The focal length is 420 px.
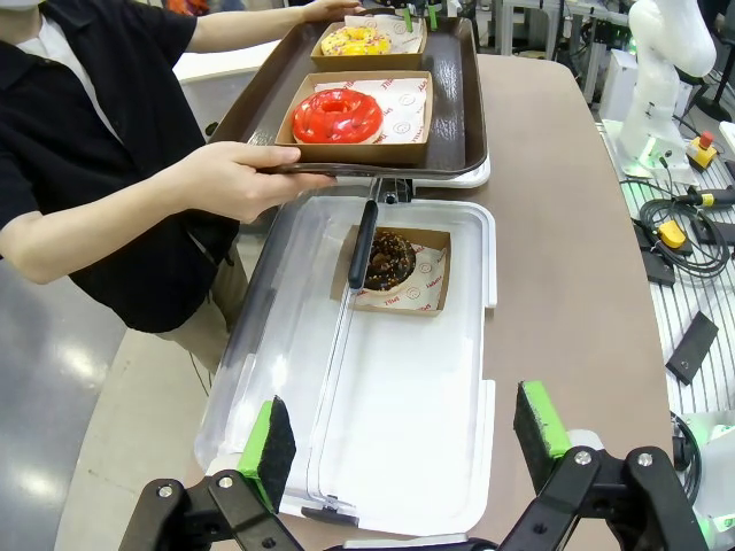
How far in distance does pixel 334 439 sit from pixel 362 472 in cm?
5.1

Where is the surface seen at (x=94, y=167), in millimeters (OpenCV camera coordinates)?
(-326, -137, 413)

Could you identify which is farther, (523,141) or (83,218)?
(523,141)

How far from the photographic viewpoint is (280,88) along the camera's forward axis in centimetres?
53.1

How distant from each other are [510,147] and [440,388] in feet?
1.577

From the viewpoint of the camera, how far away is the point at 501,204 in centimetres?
63.2

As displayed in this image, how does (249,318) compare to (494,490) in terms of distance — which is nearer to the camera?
(494,490)

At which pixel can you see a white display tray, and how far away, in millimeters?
[403, 459], 427 millimeters

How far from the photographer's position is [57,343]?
5.374 feet

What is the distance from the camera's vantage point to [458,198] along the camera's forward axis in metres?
0.649

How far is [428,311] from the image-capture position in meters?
0.504

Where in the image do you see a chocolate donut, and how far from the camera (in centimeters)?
(391, 261), 55.2 centimeters

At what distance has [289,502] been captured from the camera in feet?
1.290

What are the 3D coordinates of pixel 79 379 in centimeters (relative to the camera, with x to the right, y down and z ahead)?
(-128.4, 44.1, 152.3)

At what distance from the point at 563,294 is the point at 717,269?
46.8 centimetres

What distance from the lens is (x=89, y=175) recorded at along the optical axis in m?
0.398

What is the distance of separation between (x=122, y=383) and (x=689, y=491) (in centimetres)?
184.6

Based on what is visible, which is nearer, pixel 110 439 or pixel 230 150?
pixel 230 150

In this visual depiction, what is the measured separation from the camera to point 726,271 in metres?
0.663
